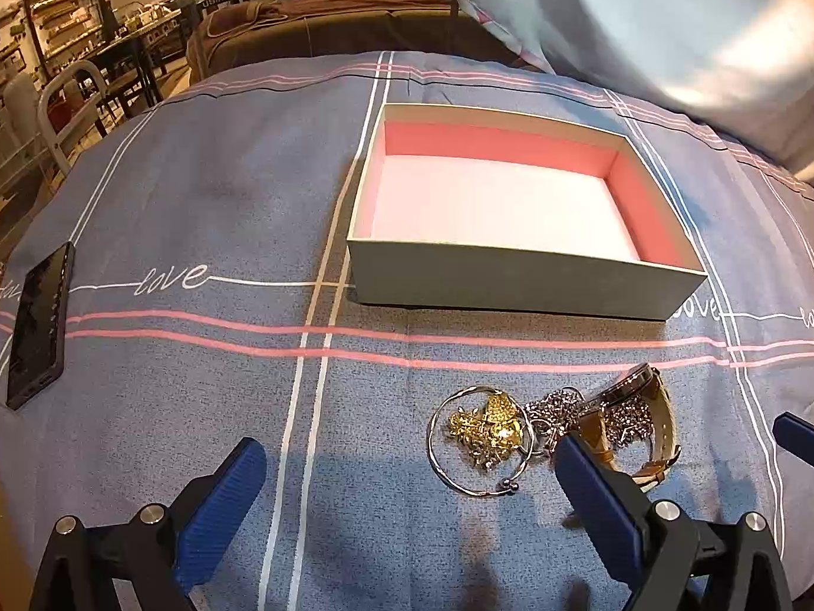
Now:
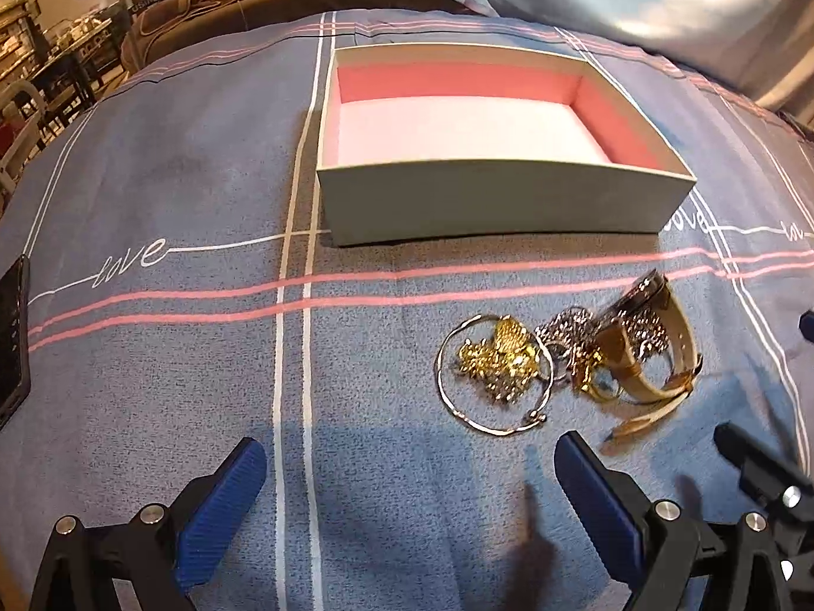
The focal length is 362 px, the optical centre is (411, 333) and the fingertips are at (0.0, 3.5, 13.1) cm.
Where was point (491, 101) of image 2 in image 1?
[528, 170]
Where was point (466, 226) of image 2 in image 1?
[479, 301]
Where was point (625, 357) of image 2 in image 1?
[600, 444]
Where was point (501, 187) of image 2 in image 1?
[514, 274]
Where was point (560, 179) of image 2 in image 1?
[571, 270]
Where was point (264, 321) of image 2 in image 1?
[287, 361]
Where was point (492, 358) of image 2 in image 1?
[479, 428]
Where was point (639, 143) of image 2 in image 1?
[661, 229]
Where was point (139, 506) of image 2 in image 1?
[144, 503]
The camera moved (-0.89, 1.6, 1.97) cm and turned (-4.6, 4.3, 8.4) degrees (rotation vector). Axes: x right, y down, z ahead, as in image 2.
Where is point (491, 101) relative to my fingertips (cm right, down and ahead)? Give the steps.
In image 1: (528, 170)
Lens distortion: too large to triangulate
Depth ≈ 23.5 cm
Right of the camera ≈ 6.3 cm
Down from the camera ≈ -18.1 cm
Offset = (right, down, depth) - fingertips = (6.3, -18.1, 23.5) - (0.0, 3.5, 13.1) = (6.3, -21.6, 10.4) cm
Is that point where the fingertips would close? no
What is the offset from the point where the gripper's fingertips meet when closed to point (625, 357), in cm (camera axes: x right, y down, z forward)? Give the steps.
In image 1: (600, 444)
Lens distortion: large, but it mostly cancels out here
With the camera's turn undone = (600, 444) rotated by (4.6, -4.3, -8.4) degrees = (575, 385)
Shift in x = 575 - 625 = -50 px
Pixels from centre = 575 - 411 = 164 px
Depth = (focal length · move right - pixels from centre · move ahead) / shift = (362 · (-0.89) - 164 · 1.97) / (-50) = (-322.18 - 323.08) / (-50) = -645.26 / (-50) = 12.9 cm
Right of the camera ≈ 8.8 cm
Down from the camera ≈ 1.0 cm
Offset = (right, down, depth) - fingertips = (8.8, 1.0, 12.9) - (0.0, 3.5, 13.1) = (8.8, -2.5, -0.2) cm
Is that point where the fingertips would close? no
